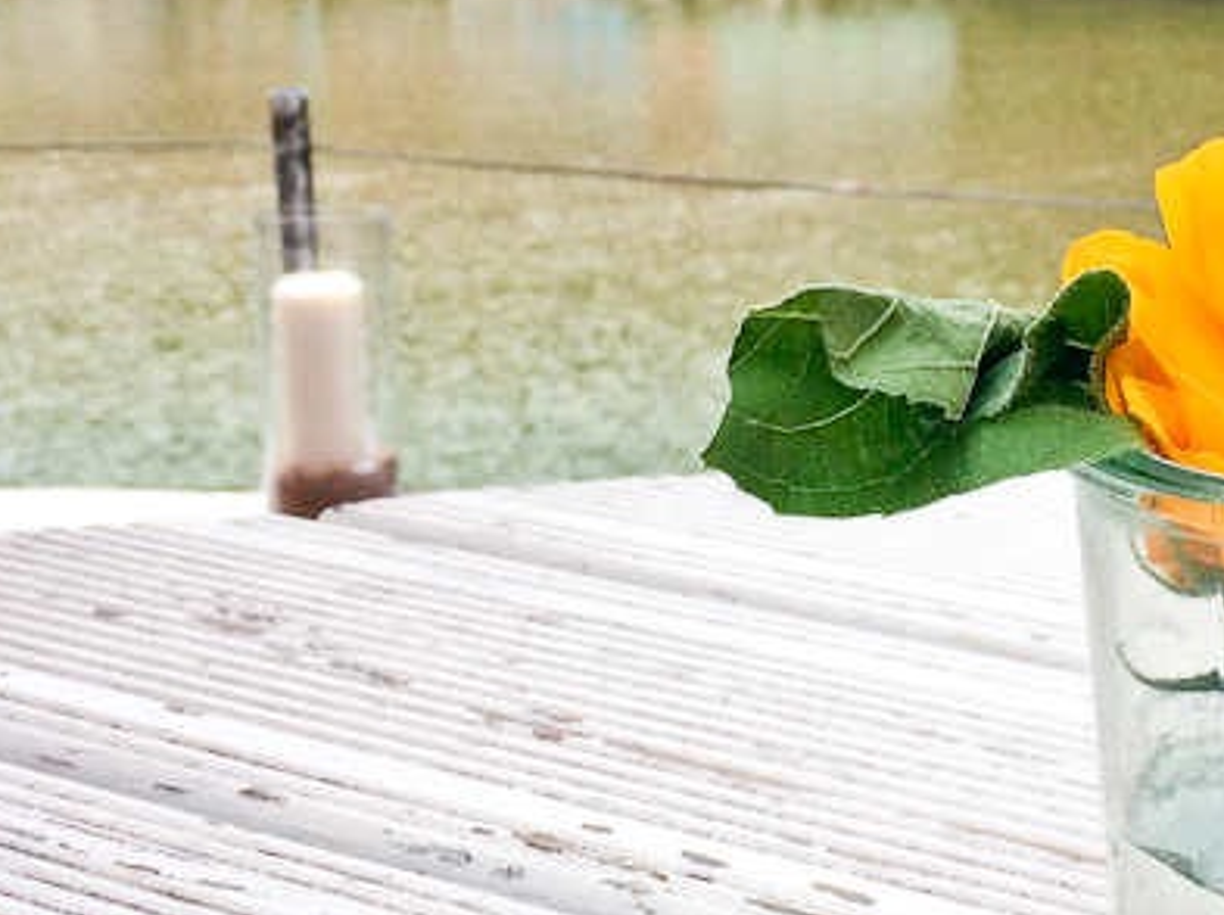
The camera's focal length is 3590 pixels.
The surface at (x=1141, y=462) and the white candle near (x=319, y=371) sit about 1468 millimeters from each other.
The distance between the lens and the white candle near (x=319, y=371) is 1881 millimeters.
Seen from the camera, the surface at (x=1141, y=462) lies at a depth of 467 millimeters.
